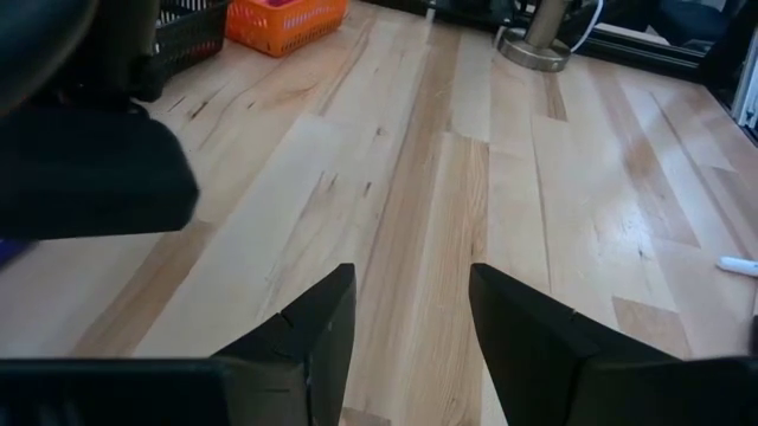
Please tell me how far I should go up or down in the gripper's frame to center on the orange bin at (272, 28).
a. down: 102 mm
b. up: 102 mm
Answer: b. up: 102 mm
Left or right: which way must the jaws travel to line up with the orange bin at (272, 28)?
a. left
b. right
Answer: a. left
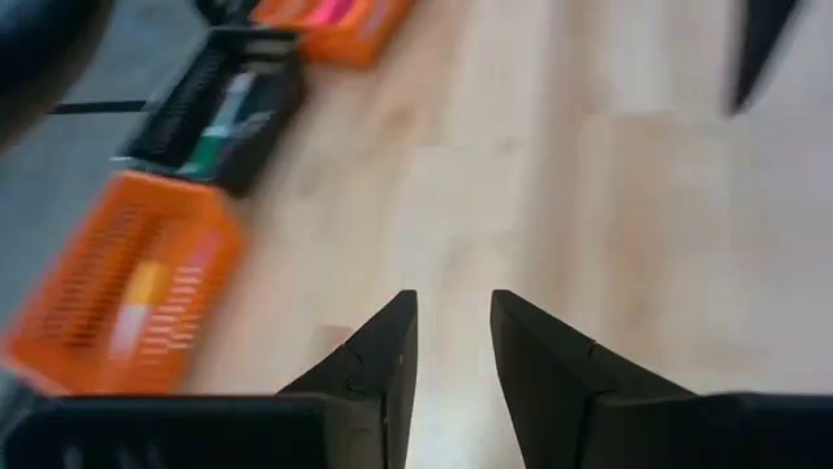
Please tell me how far I should go up or down in the gripper's frame to center on the orange bin at (111, 321).
a. up: 121 mm
b. down: 121 mm
Answer: b. down: 121 mm
Left or right: which way must the jaws travel to line up with the orange bin at (111, 321)?
a. right
b. left
Answer: b. left
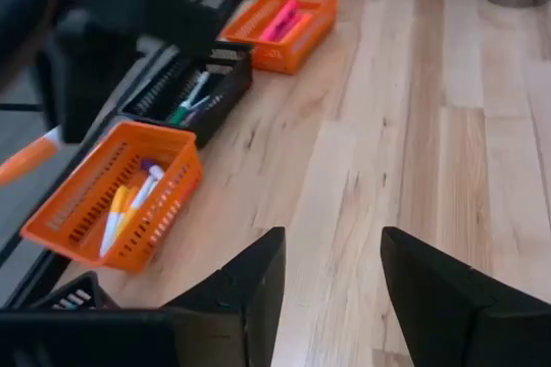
Please tell me how far I should go up or down in the gripper's frame to center on the black bin at (151, 107). A rough figure will do.
Answer: up: 6 mm
Left or right: which way must the jaws travel to line up with the black bin at (151, 107)?
a. right
b. left
Answer: b. left
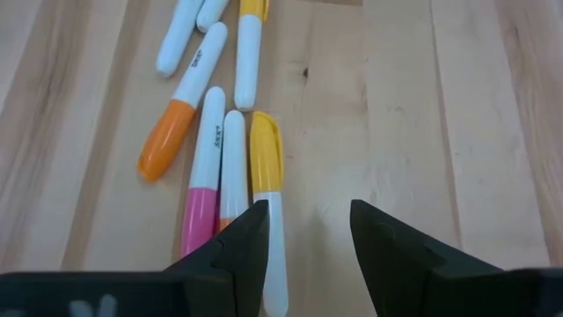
Please tell me how far I should go up or down in the gripper's frame to center on the orange-capped marker at (164, 141). A rough figure will do.
Answer: up: 19 mm
Left or right: which way must the jaws travel to line up with the orange-capped marker at (164, 141)?
a. left
b. right
Answer: a. left
